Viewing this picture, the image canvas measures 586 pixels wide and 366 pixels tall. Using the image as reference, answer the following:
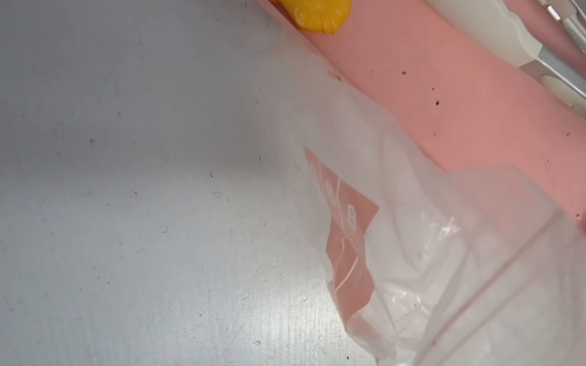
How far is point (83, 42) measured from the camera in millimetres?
168

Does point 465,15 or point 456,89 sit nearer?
point 465,15

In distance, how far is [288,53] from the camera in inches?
6.94

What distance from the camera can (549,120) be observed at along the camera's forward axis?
0.642 ft

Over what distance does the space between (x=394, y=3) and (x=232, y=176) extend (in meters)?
0.115

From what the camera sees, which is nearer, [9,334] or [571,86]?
[571,86]

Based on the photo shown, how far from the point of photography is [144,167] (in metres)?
0.176

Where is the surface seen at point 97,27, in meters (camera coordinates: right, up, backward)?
(-0.073, 0.056, -0.168)

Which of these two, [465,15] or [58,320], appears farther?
[58,320]

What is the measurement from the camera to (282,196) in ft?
0.607

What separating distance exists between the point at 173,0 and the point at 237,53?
2.9 cm

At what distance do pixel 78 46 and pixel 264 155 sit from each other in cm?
7.9

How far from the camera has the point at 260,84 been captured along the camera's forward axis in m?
0.177

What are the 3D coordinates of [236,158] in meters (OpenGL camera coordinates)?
(-0.024, 0.010, -0.180)

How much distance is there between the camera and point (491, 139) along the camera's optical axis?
0.632 feet

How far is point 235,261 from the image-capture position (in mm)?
186

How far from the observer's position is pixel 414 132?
0.186m

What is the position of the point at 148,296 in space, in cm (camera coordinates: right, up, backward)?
(-6.5, -5.1, -18.3)

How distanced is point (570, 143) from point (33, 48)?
282 millimetres

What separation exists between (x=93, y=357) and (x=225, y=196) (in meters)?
0.090

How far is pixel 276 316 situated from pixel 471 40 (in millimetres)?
180
